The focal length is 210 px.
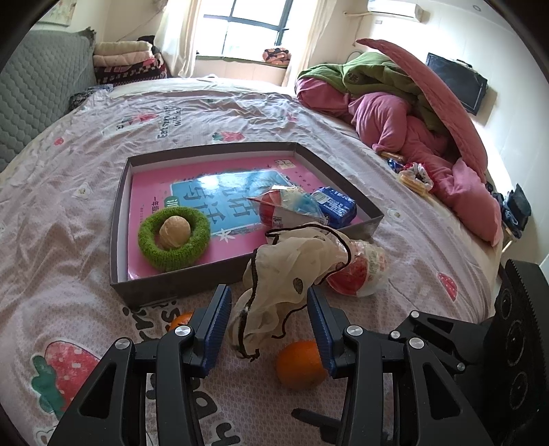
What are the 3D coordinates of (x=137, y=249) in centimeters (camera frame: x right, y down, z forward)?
(-13.2, 1.4, 17.8)

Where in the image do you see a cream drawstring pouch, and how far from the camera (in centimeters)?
[292, 271], 10.5 centimeters

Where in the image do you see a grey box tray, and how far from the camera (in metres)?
(120,220), 0.181 metres

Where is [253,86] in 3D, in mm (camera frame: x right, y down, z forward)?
(-106, -899, 1054)

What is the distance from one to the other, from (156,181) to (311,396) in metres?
0.308

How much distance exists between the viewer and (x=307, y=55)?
2.081 meters

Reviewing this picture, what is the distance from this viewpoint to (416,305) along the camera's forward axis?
0.196 m

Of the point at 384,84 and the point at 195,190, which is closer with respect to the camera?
the point at 195,190

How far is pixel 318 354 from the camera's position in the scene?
0.411 ft

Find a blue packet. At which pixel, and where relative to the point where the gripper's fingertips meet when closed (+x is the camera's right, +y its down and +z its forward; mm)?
(335, 206), offset (76, -69, 111)

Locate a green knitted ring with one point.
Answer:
(173,238)

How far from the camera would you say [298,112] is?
674mm

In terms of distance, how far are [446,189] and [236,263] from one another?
0.600 meters

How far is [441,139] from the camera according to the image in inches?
20.47

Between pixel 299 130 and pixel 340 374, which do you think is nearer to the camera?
pixel 340 374

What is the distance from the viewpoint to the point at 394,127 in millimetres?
538

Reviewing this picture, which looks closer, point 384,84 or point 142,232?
point 142,232

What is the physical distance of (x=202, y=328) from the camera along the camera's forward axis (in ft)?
0.258

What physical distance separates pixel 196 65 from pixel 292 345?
2.927m

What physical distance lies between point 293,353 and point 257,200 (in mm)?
141

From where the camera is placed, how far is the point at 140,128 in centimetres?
37.1
